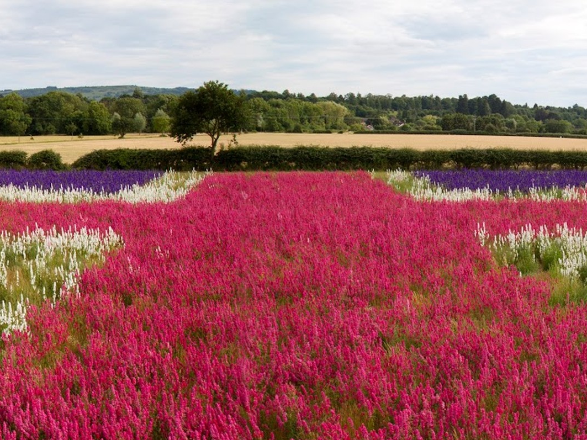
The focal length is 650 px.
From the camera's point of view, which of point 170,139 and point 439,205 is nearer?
point 439,205

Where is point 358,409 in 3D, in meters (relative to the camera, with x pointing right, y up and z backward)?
(0.32, -0.95, -3.29)

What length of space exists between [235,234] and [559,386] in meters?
5.94

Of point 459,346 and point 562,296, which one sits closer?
point 459,346

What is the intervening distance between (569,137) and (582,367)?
72.6 m

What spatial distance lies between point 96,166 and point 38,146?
1021 inches

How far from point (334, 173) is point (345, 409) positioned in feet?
67.6

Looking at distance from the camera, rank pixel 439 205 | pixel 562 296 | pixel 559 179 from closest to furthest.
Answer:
pixel 562 296 → pixel 439 205 → pixel 559 179

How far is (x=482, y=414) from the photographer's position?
3.04 meters

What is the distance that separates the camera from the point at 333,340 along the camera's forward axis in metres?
4.31

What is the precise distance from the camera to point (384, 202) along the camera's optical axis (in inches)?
539

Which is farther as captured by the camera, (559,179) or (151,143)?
(151,143)

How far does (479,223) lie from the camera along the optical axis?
10.0 metres

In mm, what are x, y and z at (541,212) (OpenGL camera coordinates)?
(4349, 127, -11722)

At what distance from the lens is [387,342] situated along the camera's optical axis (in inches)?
176

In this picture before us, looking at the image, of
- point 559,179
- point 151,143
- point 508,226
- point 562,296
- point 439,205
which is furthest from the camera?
point 151,143

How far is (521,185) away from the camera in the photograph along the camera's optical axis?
19.9 m

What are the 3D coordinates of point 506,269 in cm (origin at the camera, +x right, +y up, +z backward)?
(218, -51, -684)

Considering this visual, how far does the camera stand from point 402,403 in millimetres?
3277

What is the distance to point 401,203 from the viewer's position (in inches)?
533

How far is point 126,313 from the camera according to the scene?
511cm

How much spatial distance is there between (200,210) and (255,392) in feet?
27.8

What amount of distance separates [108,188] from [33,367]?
14.9 meters
